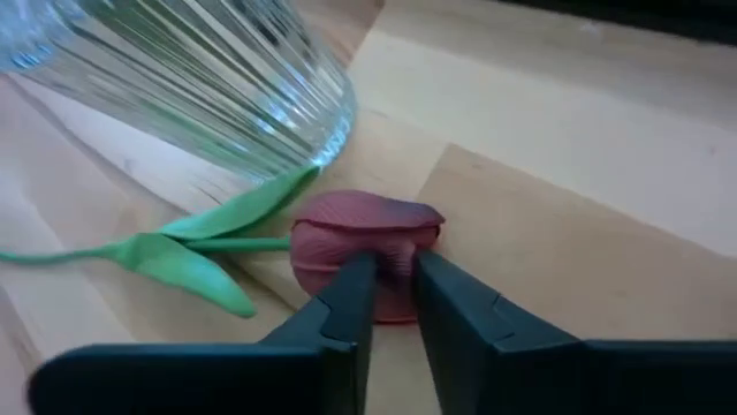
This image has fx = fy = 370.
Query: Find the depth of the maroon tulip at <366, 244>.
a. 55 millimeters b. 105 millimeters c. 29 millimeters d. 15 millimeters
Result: b
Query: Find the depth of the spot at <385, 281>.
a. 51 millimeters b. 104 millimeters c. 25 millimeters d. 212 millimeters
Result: b
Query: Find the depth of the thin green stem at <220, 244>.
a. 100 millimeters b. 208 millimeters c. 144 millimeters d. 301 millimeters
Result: c
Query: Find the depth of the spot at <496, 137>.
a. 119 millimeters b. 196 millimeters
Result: a
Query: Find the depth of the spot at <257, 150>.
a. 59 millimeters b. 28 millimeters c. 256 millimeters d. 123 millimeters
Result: d
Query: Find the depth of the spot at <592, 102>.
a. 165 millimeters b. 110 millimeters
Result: b
